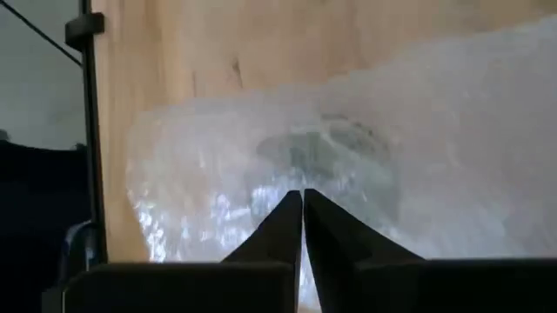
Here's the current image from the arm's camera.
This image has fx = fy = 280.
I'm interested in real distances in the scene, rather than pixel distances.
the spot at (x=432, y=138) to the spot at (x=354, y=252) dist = 21.6 cm
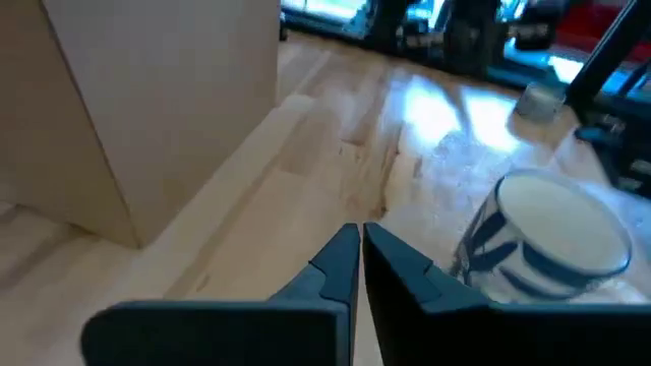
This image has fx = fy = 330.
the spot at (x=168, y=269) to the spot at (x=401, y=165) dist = 28.2 cm
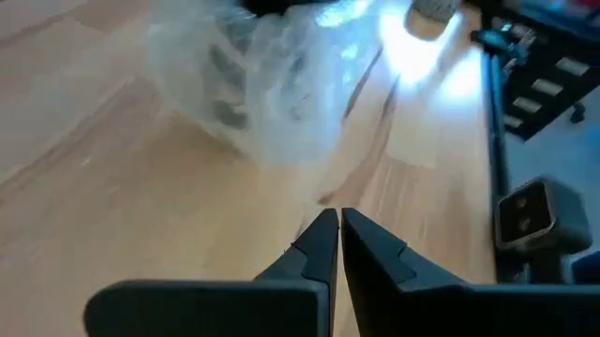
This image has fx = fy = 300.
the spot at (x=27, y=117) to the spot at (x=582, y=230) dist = 37.1 cm
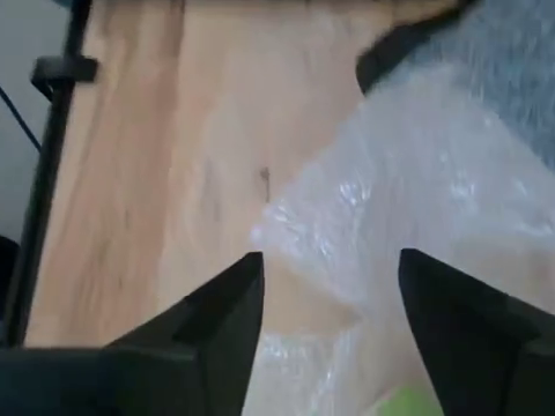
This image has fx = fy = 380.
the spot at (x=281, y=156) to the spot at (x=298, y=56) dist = 11.2 cm
